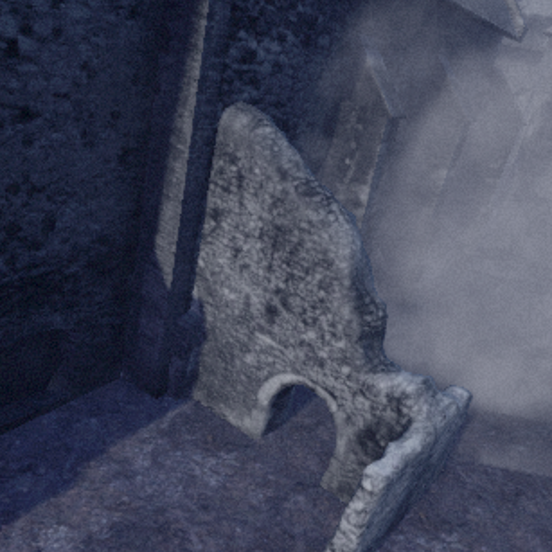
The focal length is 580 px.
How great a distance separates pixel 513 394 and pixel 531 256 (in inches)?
426

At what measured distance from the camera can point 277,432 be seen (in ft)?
30.1

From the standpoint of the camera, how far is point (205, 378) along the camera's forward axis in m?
9.34

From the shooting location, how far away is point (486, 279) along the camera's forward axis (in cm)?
1964

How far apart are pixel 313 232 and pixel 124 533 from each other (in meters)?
4.45

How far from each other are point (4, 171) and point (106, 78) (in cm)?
177

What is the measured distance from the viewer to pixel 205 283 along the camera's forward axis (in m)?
8.96

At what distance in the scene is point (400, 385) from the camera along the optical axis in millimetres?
7451

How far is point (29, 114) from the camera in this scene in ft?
21.3

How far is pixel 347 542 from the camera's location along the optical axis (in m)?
5.98

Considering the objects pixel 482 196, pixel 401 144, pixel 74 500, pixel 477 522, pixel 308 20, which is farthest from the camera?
pixel 482 196

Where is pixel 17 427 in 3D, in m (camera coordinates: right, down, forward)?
(-3.76, 2.21, 7.93)

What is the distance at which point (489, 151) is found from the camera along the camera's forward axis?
18.6 m

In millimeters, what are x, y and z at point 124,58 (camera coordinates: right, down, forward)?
(-1893, -2638, 7413)

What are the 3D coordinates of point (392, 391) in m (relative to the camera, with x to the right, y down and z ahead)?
(1.50, 1.53, 7.43)

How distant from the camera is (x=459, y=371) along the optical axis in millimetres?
12733

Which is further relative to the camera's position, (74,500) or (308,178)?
(308,178)

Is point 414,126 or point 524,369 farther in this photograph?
point 414,126

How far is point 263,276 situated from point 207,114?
2.30 m

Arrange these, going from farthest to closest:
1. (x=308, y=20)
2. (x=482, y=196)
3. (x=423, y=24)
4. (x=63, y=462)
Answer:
(x=482, y=196), (x=423, y=24), (x=308, y=20), (x=63, y=462)

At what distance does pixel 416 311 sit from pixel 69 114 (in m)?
11.0

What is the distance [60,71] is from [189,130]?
1806 millimetres

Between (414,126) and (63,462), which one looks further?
(414,126)
